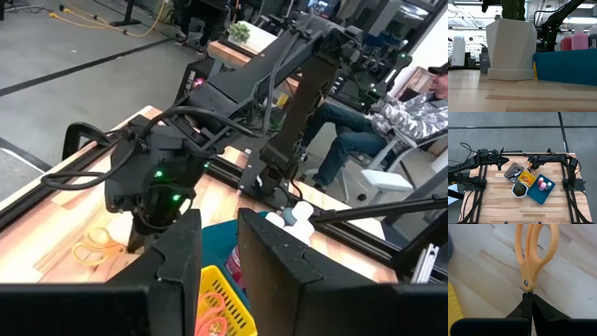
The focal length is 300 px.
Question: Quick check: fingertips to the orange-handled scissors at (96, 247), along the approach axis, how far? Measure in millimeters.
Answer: 313

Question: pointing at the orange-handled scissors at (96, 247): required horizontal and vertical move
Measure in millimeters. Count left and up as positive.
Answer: 168, -224

